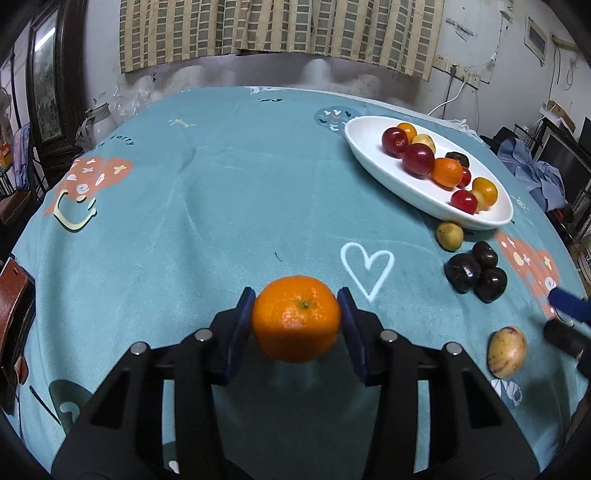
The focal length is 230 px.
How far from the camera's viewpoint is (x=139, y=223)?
156mm

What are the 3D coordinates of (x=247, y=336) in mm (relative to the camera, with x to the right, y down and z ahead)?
(-22, 46, 94)

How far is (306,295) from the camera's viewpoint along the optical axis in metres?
0.100

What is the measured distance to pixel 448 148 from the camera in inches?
12.19

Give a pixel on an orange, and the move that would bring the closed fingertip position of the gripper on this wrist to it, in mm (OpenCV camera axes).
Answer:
[296,324], offset (1, 4, -38)

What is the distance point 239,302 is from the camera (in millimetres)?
102

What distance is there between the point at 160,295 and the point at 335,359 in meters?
0.113

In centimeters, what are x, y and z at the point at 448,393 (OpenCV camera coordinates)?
(4.8, 5.0, 4.5)

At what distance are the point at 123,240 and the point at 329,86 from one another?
1.049 m

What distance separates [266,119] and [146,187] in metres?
0.218

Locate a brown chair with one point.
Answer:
(13, 314)

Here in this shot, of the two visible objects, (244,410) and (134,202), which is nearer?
(244,410)

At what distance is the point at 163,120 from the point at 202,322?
1.148ft

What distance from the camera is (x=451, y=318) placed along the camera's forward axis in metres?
0.129

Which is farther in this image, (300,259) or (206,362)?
(300,259)

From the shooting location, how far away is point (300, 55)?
770 millimetres

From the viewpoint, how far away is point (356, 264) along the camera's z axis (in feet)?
0.516

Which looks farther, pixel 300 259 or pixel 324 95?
pixel 324 95

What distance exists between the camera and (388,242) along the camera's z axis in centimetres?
17.5
